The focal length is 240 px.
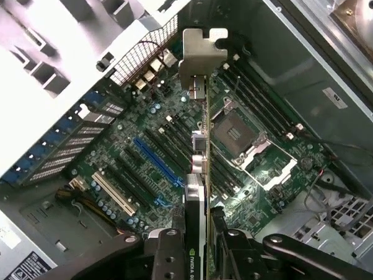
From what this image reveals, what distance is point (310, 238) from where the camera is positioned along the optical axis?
12.37 inches

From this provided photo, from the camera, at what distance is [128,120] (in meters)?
0.38

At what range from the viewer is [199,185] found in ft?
0.48

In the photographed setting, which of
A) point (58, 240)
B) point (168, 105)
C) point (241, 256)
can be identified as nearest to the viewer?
point (241, 256)

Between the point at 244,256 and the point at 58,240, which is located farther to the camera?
the point at 58,240

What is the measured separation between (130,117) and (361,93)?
295 millimetres

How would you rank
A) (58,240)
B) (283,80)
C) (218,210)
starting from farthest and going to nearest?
(283,80) → (58,240) → (218,210)

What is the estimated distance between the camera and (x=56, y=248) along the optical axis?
25.4 centimetres

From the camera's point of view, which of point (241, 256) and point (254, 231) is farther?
point (254, 231)

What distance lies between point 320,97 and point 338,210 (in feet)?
0.68

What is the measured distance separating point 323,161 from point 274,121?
0.346ft

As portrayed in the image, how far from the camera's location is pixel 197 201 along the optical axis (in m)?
0.14

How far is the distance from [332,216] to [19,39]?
578mm

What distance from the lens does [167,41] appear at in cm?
33.9

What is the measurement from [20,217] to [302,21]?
342 millimetres

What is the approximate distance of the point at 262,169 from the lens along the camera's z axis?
0.39m

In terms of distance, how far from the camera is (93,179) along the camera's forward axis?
0.38 meters

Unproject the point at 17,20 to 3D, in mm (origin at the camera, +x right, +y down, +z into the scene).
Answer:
(-267, -188, 379)

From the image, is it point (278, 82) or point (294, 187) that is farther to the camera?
point (294, 187)

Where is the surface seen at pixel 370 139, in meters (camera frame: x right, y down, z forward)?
(0.206, -0.001, 0.272)

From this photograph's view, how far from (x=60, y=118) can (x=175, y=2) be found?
0.16 meters

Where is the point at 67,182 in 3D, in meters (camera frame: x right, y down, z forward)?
(-0.185, 0.066, 0.374)

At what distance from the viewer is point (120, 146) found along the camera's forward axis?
38.0 centimetres
